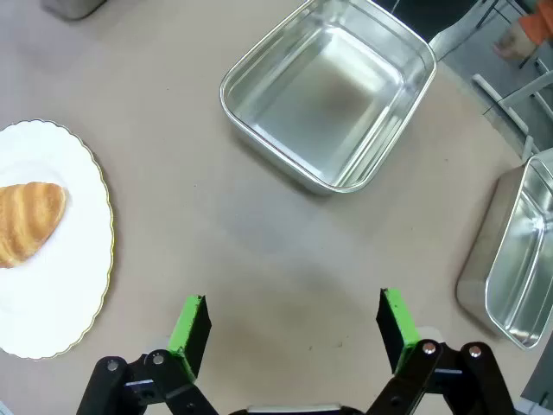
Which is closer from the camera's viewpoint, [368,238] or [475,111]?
[368,238]

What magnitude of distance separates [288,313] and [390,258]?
102 millimetres

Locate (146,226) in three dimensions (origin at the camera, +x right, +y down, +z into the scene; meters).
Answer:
(-0.107, 0.011, 0.241)

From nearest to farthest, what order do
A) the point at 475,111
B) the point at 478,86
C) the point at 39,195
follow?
the point at 39,195 < the point at 475,111 < the point at 478,86

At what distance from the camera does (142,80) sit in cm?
25.6

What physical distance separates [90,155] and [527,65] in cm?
250.5

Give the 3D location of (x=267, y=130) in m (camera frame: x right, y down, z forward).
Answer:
(-0.008, -0.073, 0.265)

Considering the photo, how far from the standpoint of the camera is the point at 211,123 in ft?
0.849

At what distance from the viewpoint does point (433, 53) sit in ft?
0.778

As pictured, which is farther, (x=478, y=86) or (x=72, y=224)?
(x=478, y=86)

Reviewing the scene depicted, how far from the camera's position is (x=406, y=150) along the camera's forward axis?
0.917 ft

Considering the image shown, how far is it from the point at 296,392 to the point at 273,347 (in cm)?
4.8

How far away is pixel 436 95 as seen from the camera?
0.294 meters

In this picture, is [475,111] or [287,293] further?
[475,111]

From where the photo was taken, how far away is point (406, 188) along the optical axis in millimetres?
274

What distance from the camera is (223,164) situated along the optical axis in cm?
25.5

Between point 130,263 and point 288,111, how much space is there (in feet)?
0.616

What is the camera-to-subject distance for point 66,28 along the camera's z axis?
0.825 feet

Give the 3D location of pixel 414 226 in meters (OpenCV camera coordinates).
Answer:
(0.127, 0.011, 0.271)

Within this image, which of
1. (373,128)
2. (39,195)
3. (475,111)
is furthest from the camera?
(475,111)

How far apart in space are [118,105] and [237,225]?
0.156 metres

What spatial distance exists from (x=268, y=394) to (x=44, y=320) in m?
0.206

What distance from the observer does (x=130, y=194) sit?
242 millimetres
